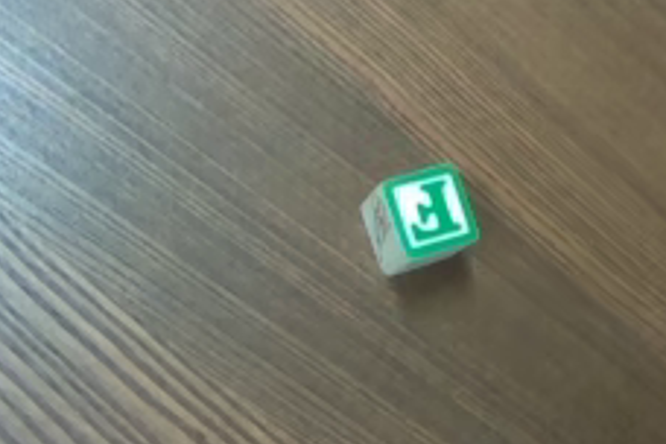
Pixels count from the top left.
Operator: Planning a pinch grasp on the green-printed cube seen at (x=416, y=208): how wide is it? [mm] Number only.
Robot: 38
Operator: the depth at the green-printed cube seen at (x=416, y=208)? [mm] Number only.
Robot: 332
